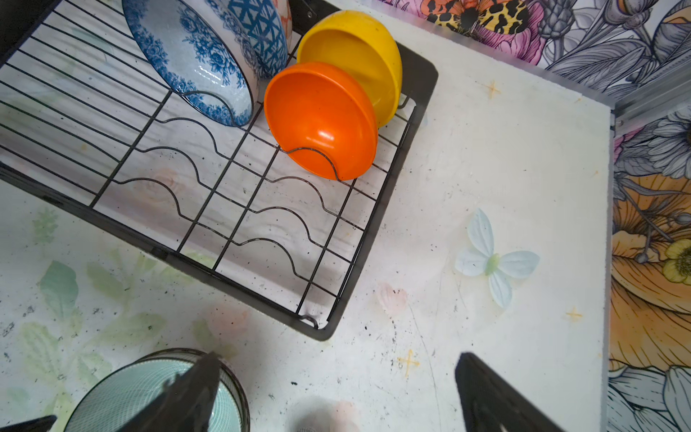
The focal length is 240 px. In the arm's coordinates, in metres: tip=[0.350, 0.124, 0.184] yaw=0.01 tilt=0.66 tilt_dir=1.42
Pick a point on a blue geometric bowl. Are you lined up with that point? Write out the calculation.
Blue geometric bowl: pixel (257, 15)
Where the gripper would land, going straight down: (316, 310)
Gap right in the image ≈ -0.057 m
Gap up in the image ≈ 0.239 m
Image right, in the arm's axes = (cos(yaw), sin(yaw)) = (cos(0.01), sin(0.01)) = (1.000, 0.010)
Image up, in the arm's axes = (-sin(yaw), cos(yaw)) = (-0.010, 1.000)
Move = gap right × image right + gap up × image up = -0.057 × (1.000, 0.010) + 0.239 × (-0.010, 1.000) = (-0.059, 0.238) m
Target = tip + move = (0.350, 0.124) + (-0.059, 0.238) = (0.291, 0.362) m
Length of the move = √((-0.059)² + 0.238²) = 0.245 m
Lined up (within 0.02 m)? 0.245 ≥ 0.02, so no
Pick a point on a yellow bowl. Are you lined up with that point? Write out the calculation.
Yellow bowl: pixel (349, 41)
Where the gripper would land, going straight down: (316, 310)
Gap right in the image ≈ 0.022 m
Gap up in the image ≈ 0.230 m
Image right, in the arm's axes = (cos(yaw), sin(yaw)) = (cos(0.01), sin(0.01)) = (1.000, 0.010)
Image up, in the arm's axes = (-sin(yaw), cos(yaw)) = (-0.010, 1.000)
Move = gap right × image right + gap up × image up = 0.022 × (1.000, 0.010) + 0.230 × (-0.010, 1.000) = (0.020, 0.230) m
Target = tip + move = (0.350, 0.124) + (0.020, 0.230) = (0.370, 0.354) m
Length of the move = √(0.020² + 0.230²) = 0.231 m
Lined up (within 0.02 m)? 0.231 ≥ 0.02, so no
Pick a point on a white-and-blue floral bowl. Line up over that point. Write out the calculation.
White-and-blue floral bowl: pixel (193, 41)
Where the gripper would land, going straight down: (316, 310)
Gap right in the image ≈ -0.130 m
Gap up in the image ≈ 0.255 m
Image right, in the arm's axes = (cos(yaw), sin(yaw)) = (cos(0.01), sin(0.01)) = (1.000, 0.010)
Image up, in the arm's axes = (-sin(yaw), cos(yaw)) = (-0.010, 1.000)
Move = gap right × image right + gap up × image up = -0.130 × (1.000, 0.010) + 0.255 × (-0.010, 1.000) = (-0.133, 0.254) m
Target = tip + move = (0.350, 0.124) + (-0.133, 0.254) = (0.217, 0.378) m
Length of the move = √((-0.133)² + 0.254²) = 0.287 m
Lined up before the move (within 0.02 m)? 0.287 ≥ 0.02, so no
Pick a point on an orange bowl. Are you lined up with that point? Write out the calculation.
Orange bowl: pixel (317, 105)
Where the gripper would land, going straight down: (316, 310)
Gap right in the image ≈ -0.004 m
Gap up in the image ≈ 0.186 m
Image right, in the arm's axes = (cos(yaw), sin(yaw)) = (cos(0.01), sin(0.01)) = (1.000, 0.010)
Image up, in the arm's axes = (-sin(yaw), cos(yaw)) = (-0.010, 1.000)
Move = gap right × image right + gap up × image up = -0.004 × (1.000, 0.010) + 0.186 × (-0.010, 1.000) = (-0.006, 0.186) m
Target = tip + move = (0.350, 0.124) + (-0.006, 0.186) = (0.344, 0.310) m
Length of the move = √((-0.006)² + 0.186²) = 0.186 m
Lined up (within 0.02 m)? 0.186 ≥ 0.02, so no
